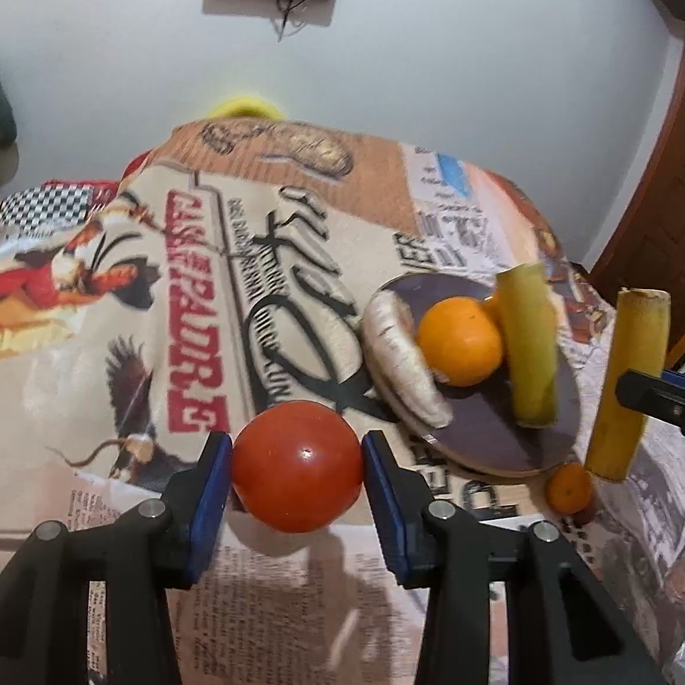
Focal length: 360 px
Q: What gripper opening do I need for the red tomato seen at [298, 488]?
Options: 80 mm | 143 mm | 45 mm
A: 45 mm
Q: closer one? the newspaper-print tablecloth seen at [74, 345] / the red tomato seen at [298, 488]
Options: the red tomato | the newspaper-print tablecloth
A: the red tomato
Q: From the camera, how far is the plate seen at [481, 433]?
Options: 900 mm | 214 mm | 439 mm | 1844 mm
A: 214 mm
